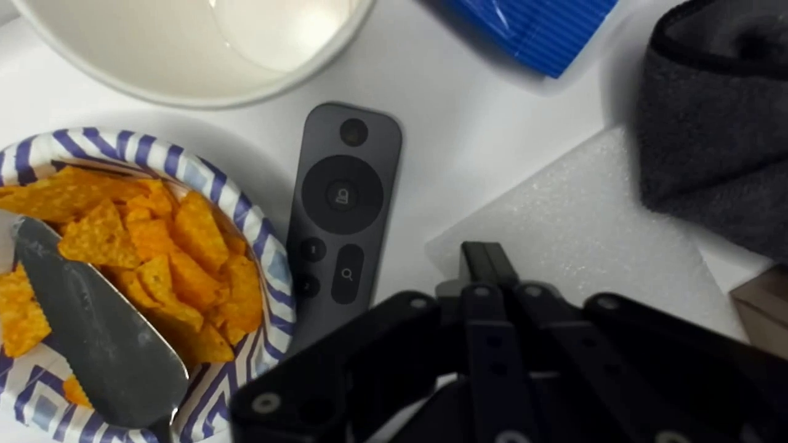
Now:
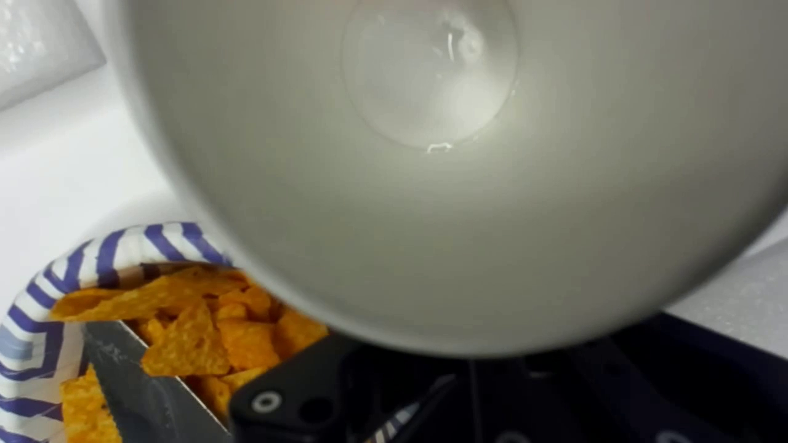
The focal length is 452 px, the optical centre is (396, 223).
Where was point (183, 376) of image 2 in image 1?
[98, 266]
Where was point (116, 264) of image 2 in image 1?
[31, 162]
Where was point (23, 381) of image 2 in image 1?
out of view
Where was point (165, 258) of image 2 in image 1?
[70, 155]
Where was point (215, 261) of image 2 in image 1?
[112, 156]
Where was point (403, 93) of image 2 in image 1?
[263, 26]
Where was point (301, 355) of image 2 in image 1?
on the gripper
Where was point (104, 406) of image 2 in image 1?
[33, 299]
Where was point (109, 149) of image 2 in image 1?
[30, 84]
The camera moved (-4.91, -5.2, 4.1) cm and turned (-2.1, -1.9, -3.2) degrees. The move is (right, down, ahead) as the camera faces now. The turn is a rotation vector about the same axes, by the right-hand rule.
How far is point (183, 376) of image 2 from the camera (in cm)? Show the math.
Match in image 1: (98, 266)
Lens distortion: small
With the camera's turn undone = (98, 266) rotated by (2.1, 1.9, 3.2) degrees = (118, 233)
Parallax in y = 233 - 376 = -143 px
Pixels from centre = 233 - 223 = 10 px
Depth = (focal length · move down - pixels from centre · move ahead) / parallax = (452 · (-5.2) - 10 · 4.1) / (-143) = (-2350.4 - 41) / (-143) = -2391.4 / (-143) = 16.7 cm
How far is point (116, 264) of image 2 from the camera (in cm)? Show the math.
Match in image 1: (31, 162)
Lens distortion: small
With the camera's turn undone = (31, 162) rotated by (2.1, 1.9, 3.2) degrees = (57, 127)
Parallax in y = 127 - 264 = -137 px
Pixels from centre = 127 - 223 = -96 px
Depth = (focal length · move down - pixels from centre · move ahead) / parallax = (452 · (-5.2) - (-96) · 4.1) / (-137) = (-2350.4 - (-393.6)) / (-137) = -1956.8 / (-137) = 14.3 cm
